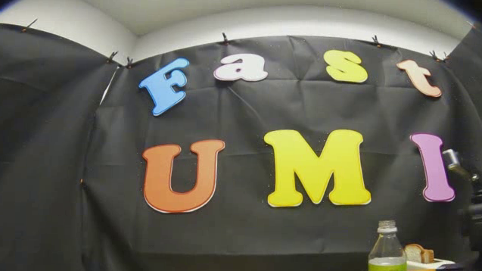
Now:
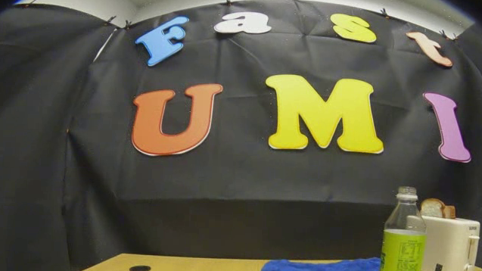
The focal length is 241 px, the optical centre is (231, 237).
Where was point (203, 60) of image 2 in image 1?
[205, 111]
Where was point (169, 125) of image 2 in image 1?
[178, 183]
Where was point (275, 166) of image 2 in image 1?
[274, 223]
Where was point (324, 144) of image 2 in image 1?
[317, 200]
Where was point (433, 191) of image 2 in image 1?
[415, 237]
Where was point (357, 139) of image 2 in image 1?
[347, 193]
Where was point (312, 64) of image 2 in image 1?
[306, 116]
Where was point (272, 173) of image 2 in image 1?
[272, 230]
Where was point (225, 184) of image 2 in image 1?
[231, 239]
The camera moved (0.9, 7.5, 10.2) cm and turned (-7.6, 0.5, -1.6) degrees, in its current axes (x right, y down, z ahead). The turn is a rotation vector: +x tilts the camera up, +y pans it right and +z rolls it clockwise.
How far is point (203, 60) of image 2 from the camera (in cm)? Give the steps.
Match in image 1: (205, 111)
Lens distortion: too large to triangulate
Estimated depth ≈ 63.5 cm
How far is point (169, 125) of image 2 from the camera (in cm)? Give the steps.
Match in image 1: (178, 183)
Lens distortion: too large to triangulate
Estimated depth ≈ 67.2 cm
